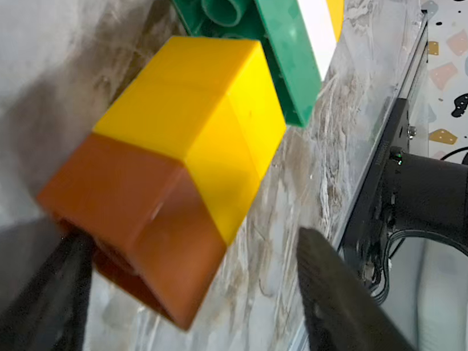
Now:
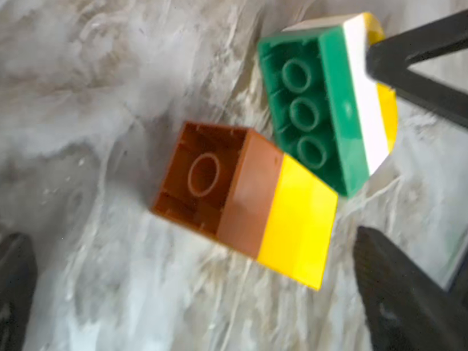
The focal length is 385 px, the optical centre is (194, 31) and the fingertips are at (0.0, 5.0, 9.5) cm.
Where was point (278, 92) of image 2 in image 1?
[200, 25]
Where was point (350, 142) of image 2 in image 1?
[299, 72]
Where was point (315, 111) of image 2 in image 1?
[255, 37]
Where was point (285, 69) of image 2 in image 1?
[205, 0]
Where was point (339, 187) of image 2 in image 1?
[294, 121]
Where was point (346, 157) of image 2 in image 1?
[296, 92]
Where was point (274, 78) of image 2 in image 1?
[190, 11]
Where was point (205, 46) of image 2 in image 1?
out of view
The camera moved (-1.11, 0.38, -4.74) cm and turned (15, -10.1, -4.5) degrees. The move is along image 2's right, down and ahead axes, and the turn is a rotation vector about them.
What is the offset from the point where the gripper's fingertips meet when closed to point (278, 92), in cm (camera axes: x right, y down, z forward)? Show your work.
Same point in image 1: (200, 25)
Lens distortion: small, but non-square pixels can throw off triangulation
Estimated depth ≈ 16.9 cm
Right of the camera ≈ 3.7 cm
Down from the camera ≈ 2.5 cm
From the fingertips = (right, down, depth) - fingertips = (3.7, 2.5, 16.9) - (0.0, 5.0, 9.5) = (3.7, -2.5, 7.4) cm
Between the fingers? no
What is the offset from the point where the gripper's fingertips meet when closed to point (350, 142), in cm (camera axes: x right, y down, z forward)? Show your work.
Same point in image 1: (299, 72)
Lens distortion: small, but non-square pixels can throw off triangulation
Estimated depth ≈ 15.9 cm
Right of the camera ≈ 6.4 cm
Down from the camera ≈ 4.3 cm
From the fingertips = (right, down, depth) - fingertips = (6.4, 4.3, 15.9) - (0.0, 5.0, 9.5) = (6.4, -0.7, 6.4) cm
Between the fingers? no
